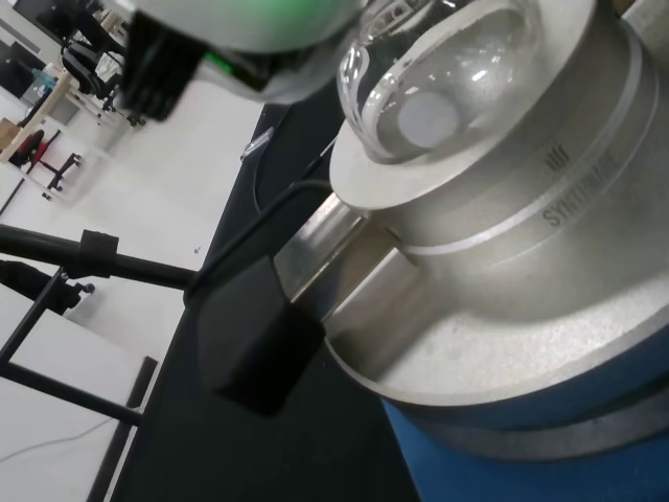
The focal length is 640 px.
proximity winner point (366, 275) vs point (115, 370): point (366, 275)
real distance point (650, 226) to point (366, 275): 66 mm
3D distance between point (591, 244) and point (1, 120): 6079 mm
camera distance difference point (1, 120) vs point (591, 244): 5255 mm
